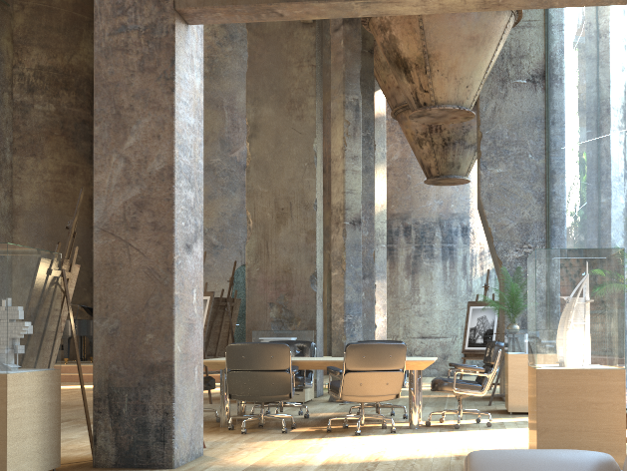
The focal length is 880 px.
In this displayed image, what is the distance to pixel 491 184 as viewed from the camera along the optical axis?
1247 centimetres

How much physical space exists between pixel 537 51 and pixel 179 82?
7386 millimetres

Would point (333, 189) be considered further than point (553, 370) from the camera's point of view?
Yes

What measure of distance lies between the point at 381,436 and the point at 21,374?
3.60 m

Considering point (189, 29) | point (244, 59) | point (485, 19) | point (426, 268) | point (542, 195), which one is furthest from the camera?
point (244, 59)

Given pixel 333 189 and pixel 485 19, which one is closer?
pixel 485 19

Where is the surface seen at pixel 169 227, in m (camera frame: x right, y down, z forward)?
(-1.03, -0.05, 6.42)

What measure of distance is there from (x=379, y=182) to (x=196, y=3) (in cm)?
1084

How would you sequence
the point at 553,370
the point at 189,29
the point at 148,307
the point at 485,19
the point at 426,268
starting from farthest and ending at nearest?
the point at 426,268 → the point at 485,19 → the point at 189,29 → the point at 148,307 → the point at 553,370

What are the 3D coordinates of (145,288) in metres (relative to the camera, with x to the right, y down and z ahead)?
(-1.22, 0.39, 6.40)

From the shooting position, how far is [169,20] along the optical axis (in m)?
6.59

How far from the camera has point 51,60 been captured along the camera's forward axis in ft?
73.0

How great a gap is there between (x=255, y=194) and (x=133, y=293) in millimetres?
7231

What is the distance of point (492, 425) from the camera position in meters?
8.96

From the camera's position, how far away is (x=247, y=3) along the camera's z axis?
650cm

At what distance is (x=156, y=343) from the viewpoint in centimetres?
634

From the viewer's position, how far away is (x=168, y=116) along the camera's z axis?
6507 mm

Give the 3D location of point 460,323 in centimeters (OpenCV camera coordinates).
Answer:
(328, 197, 1938)

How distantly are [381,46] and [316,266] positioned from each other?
12.0 feet

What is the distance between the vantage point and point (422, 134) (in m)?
15.3

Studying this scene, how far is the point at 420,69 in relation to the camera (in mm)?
10619

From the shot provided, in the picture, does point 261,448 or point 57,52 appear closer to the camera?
point 261,448

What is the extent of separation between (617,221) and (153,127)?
850 inches
